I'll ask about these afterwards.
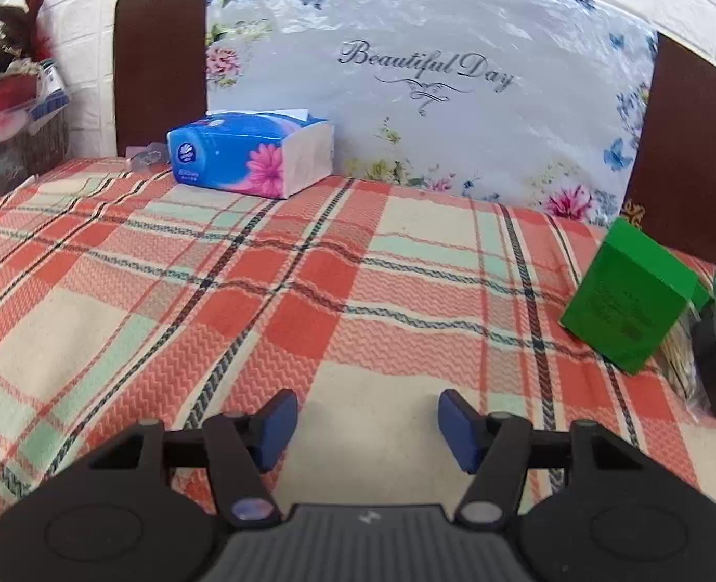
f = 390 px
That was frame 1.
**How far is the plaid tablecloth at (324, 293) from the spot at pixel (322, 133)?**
19.3 centimetres.

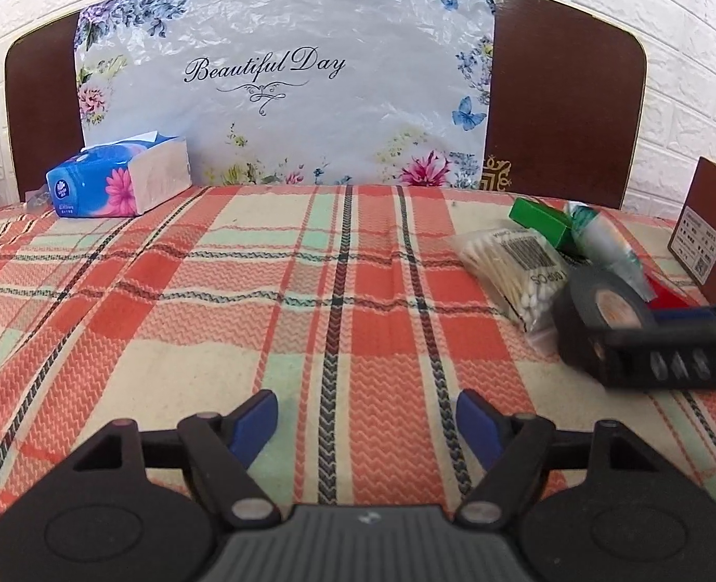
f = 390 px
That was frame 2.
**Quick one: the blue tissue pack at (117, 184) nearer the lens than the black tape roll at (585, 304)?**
No.

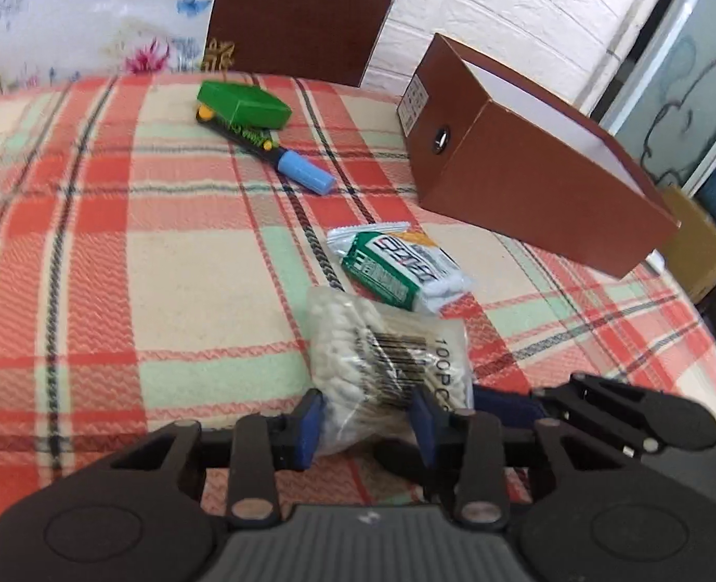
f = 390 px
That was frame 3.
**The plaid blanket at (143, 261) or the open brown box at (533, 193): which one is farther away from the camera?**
The open brown box.

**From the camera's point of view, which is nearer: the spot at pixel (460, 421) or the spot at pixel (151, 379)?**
The spot at pixel (460, 421).

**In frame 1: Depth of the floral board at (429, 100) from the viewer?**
34.6 centimetres.

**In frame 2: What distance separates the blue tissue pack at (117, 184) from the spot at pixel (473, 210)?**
32.6 centimetres.

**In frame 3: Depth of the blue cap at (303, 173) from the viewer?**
26.4 centimetres.

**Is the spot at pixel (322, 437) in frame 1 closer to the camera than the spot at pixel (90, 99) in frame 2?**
Yes.

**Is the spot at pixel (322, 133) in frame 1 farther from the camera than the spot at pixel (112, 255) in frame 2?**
Yes.

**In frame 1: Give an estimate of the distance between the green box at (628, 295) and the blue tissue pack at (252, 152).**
28.8 centimetres.

